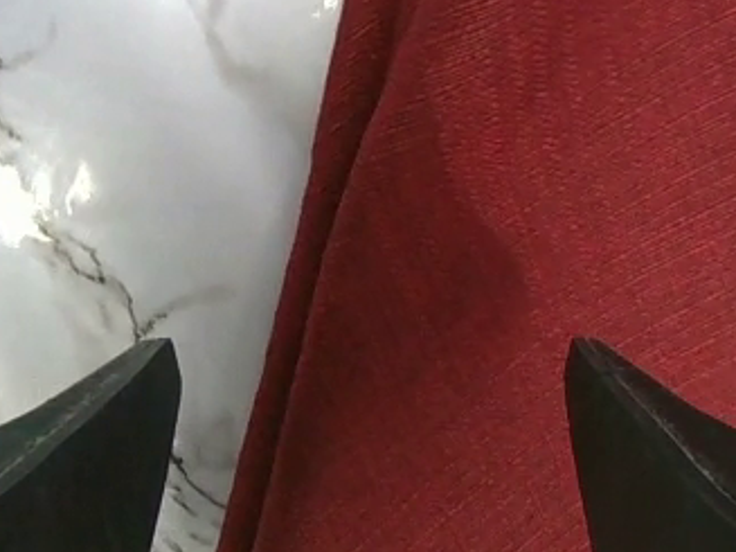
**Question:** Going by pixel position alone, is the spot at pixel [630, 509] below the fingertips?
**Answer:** yes

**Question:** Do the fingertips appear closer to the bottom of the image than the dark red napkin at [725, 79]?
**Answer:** yes

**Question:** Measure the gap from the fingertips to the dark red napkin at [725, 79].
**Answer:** approx 0.086 m

